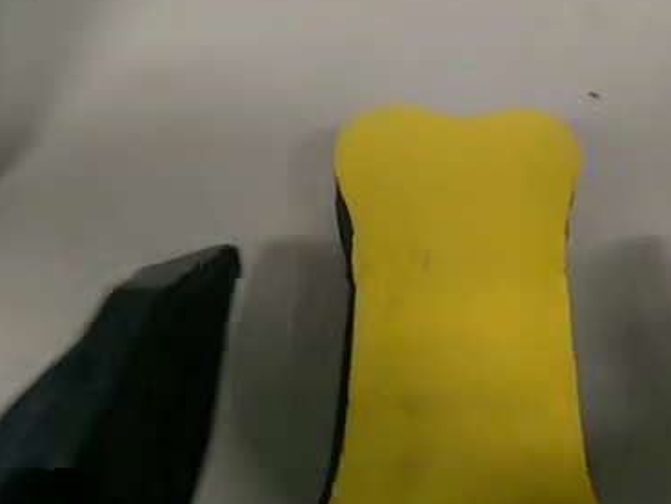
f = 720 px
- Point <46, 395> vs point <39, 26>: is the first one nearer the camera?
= yes
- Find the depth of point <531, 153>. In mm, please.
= 99
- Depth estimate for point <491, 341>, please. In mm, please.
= 90
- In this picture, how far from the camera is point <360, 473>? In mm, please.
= 87
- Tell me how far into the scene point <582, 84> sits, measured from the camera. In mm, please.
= 118
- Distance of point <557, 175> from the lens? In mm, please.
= 98
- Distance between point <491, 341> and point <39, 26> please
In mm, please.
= 88
